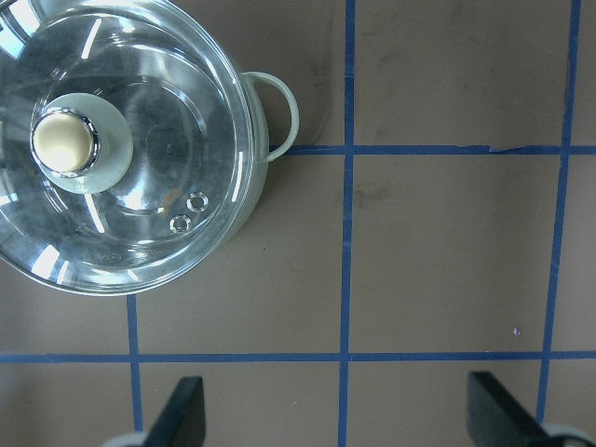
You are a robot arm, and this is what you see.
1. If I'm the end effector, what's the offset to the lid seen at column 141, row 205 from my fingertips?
left: 14.8 centimetres, then up: 5.5 centimetres, then forward: 21.2 centimetres
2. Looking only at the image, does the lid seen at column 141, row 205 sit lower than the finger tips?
no
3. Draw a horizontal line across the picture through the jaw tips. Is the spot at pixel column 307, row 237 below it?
no
